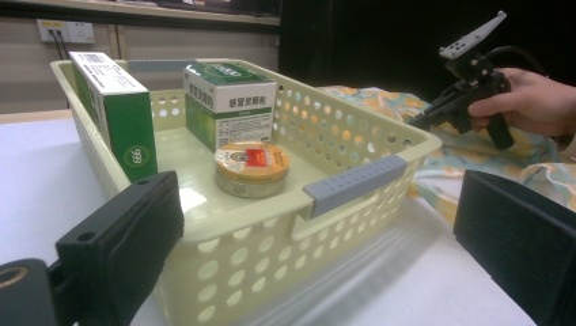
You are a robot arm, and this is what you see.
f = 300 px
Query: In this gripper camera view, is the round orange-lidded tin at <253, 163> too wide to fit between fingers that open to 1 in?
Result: yes
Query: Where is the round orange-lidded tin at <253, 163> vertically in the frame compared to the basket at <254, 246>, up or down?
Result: up
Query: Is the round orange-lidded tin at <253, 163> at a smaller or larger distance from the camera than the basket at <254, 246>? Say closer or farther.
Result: farther
